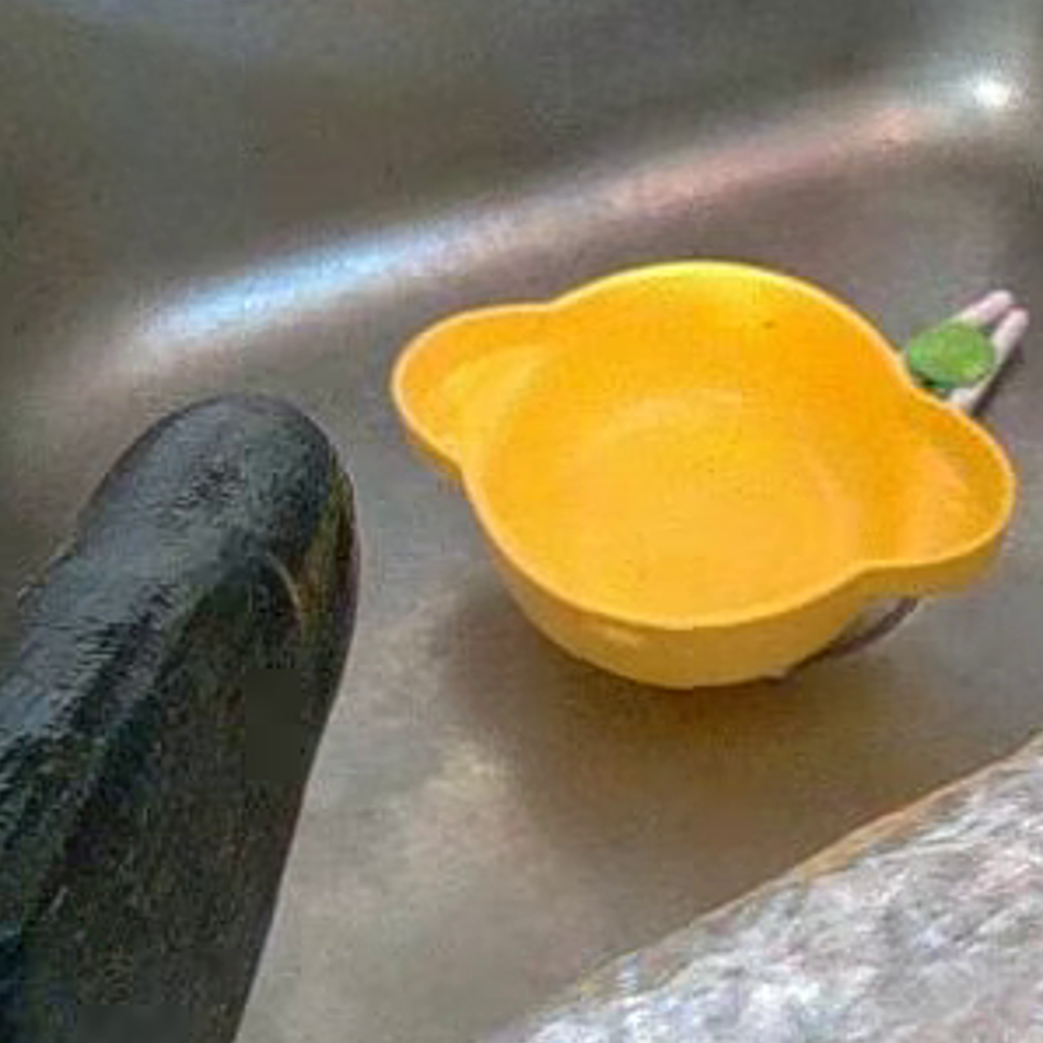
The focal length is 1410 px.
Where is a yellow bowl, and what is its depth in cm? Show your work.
Location: (705, 463)
Edge pixels: (496, 557), (899, 355)
Size in the image = sqrt((899 - 496)**2 + (557 - 355)**2) = 451 px
Real size ~ 11.0 cm
Distance from the camera = focal length * real size / size in the image = 1410 * 11.0 / 451 = 34.4 cm
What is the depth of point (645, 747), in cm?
32.9
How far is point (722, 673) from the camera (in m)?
0.317
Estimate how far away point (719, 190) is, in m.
0.458
